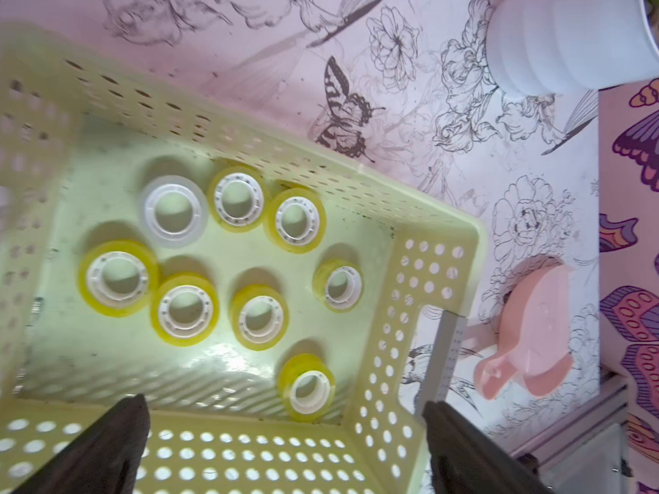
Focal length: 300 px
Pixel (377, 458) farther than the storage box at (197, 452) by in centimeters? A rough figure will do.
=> 5 cm.
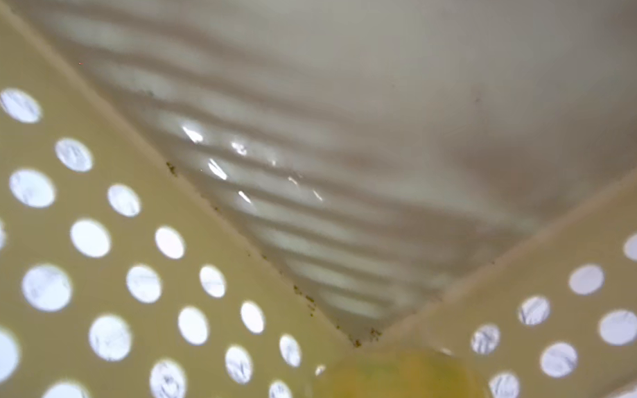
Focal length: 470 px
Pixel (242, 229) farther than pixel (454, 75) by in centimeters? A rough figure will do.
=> 3 cm.
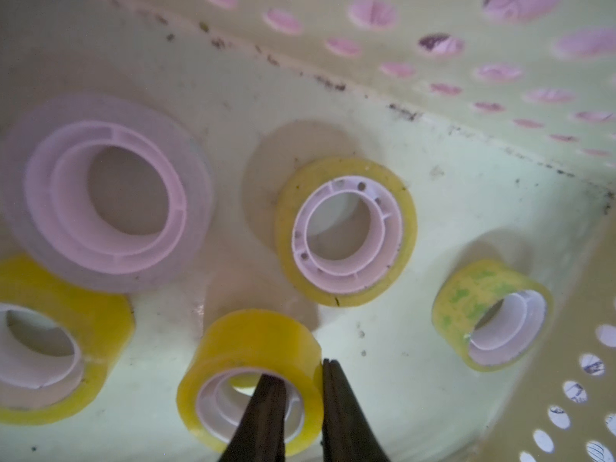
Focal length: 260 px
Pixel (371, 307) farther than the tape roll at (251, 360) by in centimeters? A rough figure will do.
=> 4 cm.
